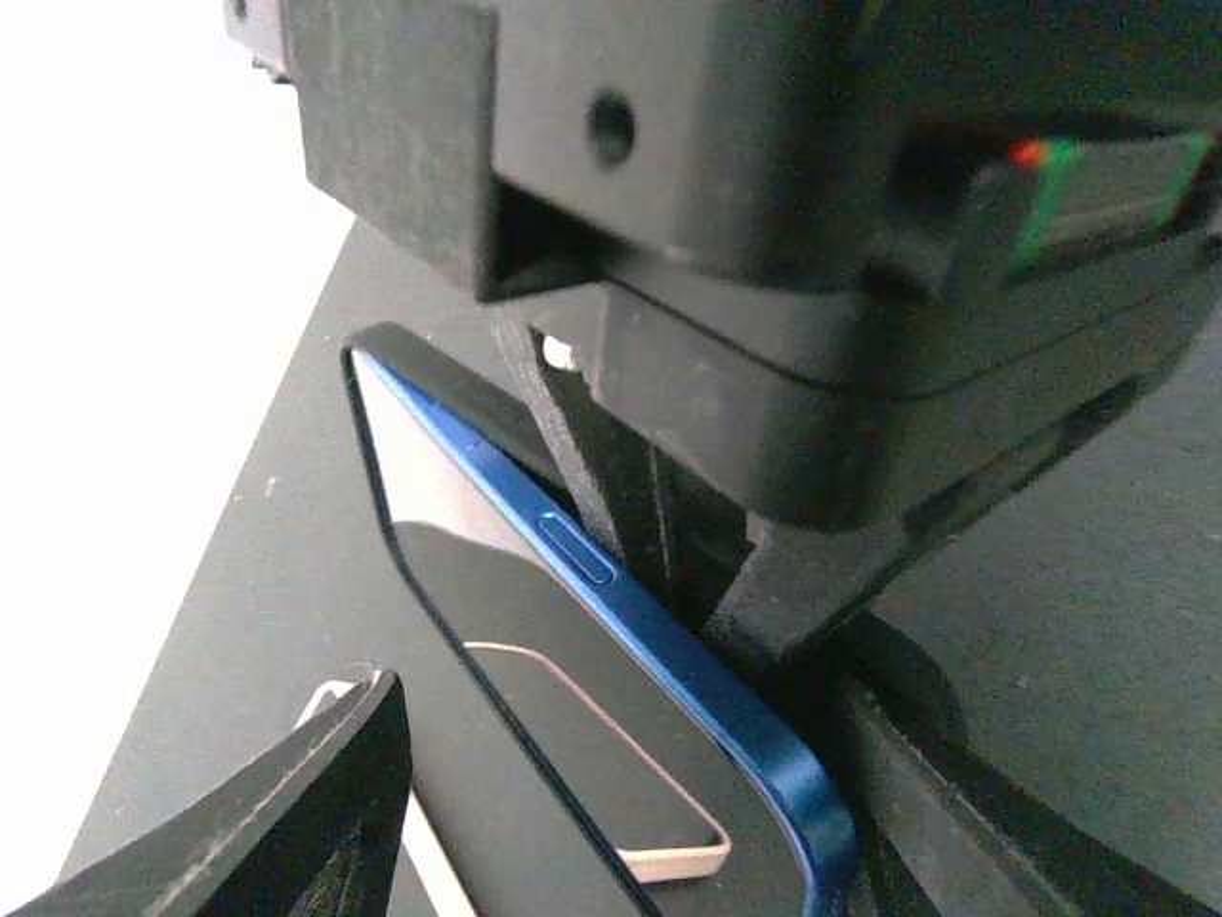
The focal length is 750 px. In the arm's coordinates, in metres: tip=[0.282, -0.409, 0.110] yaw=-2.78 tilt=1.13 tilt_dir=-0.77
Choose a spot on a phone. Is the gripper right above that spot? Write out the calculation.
Phone: pixel (722, 812)
Going straight down, the gripper lands at: (681, 737)
Error right in the picture ~ 0.006 m
Error up in the picture ~ -0.010 m
Picture right, in the arm's axes = (cos(yaw), sin(yaw)) = (cos(-2.78), sin(-2.78)) = (-0.935, -0.354)
Picture up, in the arm's axes = (-sin(yaw), cos(yaw)) = (0.354, -0.935)
Move = error right * picture right + error up * picture up = 0.006 * (-0.935, -0.354) + (-0.010) * (0.354, -0.935) = (-0.009, 0.007) m
Target = tip + move = (0.282, -0.409) + (-0.009, 0.007) = (0.273, -0.402) m
Length of the move = sqrt((-0.009)**2 + 0.007**2) = 0.011 m
Lined up (within 0.02 m)? 0.011 < 0.02, so yes
